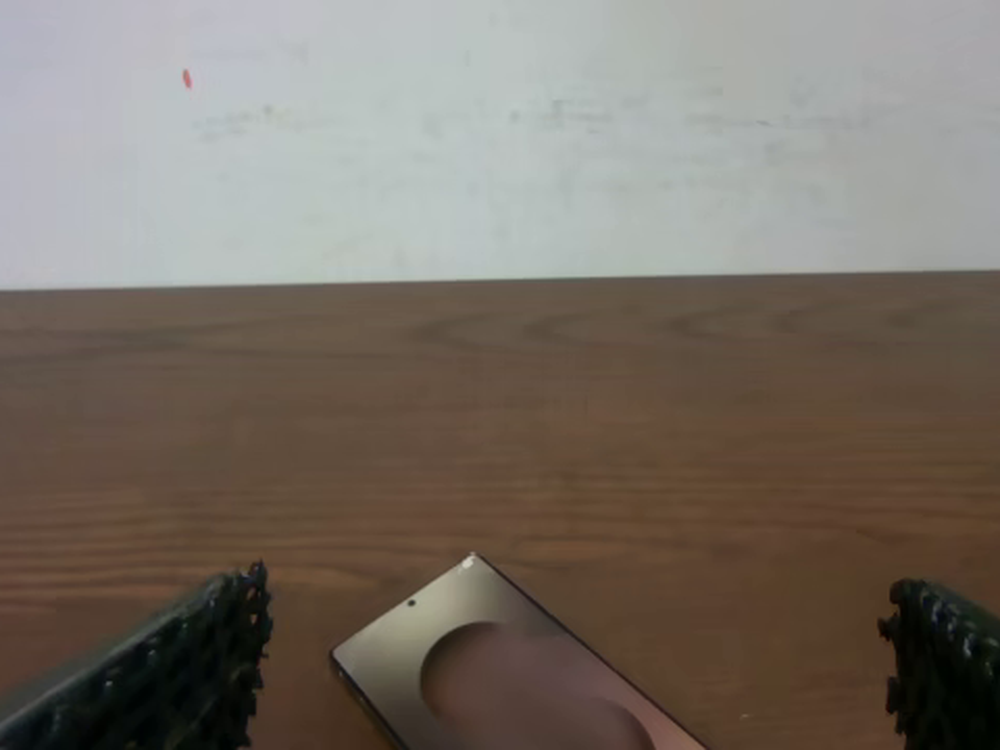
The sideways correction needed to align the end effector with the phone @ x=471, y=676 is 4.8 cm left.
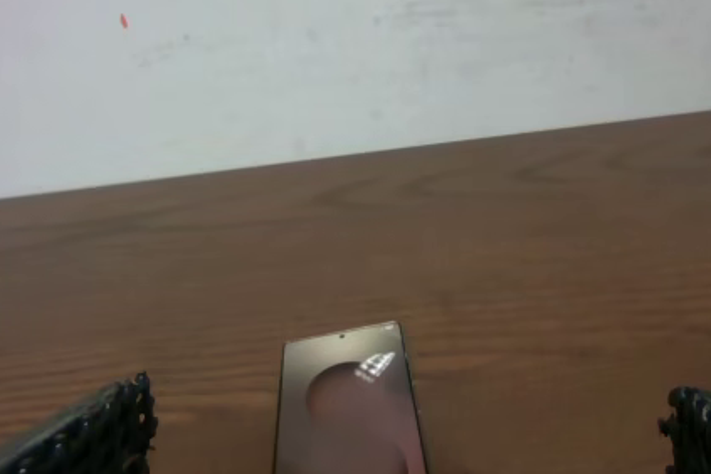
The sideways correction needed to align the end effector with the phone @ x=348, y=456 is 3.8 cm left.
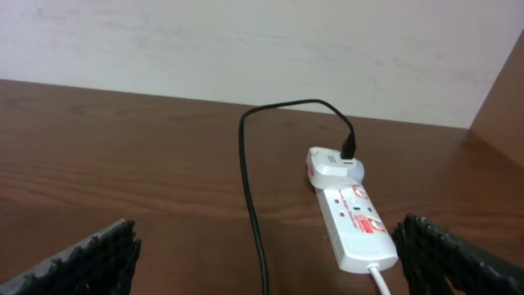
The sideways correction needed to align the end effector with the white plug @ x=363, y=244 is 10.6 cm right.
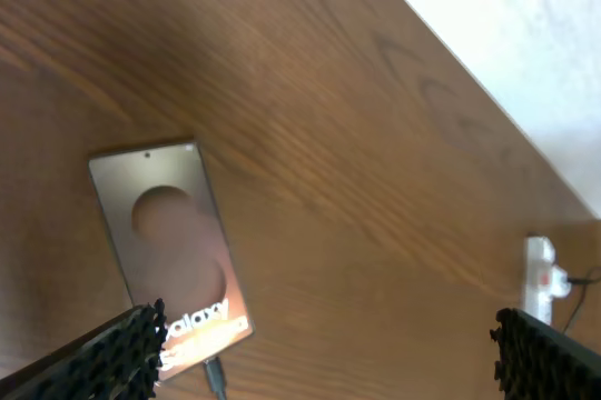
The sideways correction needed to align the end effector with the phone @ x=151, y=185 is 13.4 cm left.
